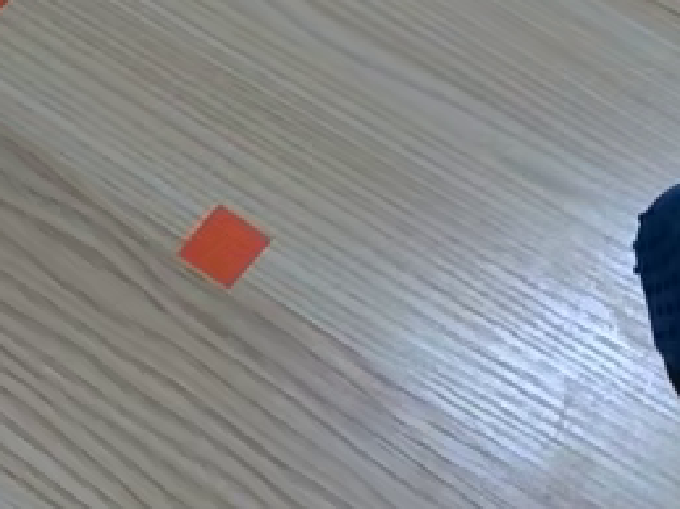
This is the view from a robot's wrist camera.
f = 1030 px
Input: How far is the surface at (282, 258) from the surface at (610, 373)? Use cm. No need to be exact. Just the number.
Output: 10
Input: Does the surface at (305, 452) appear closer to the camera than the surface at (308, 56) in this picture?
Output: yep
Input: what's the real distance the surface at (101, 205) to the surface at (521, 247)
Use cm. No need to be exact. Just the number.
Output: 13
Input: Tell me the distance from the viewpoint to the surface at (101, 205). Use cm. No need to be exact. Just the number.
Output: 30
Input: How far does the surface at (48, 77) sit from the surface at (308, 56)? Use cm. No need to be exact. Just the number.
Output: 8
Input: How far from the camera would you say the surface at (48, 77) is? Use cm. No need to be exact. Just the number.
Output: 32
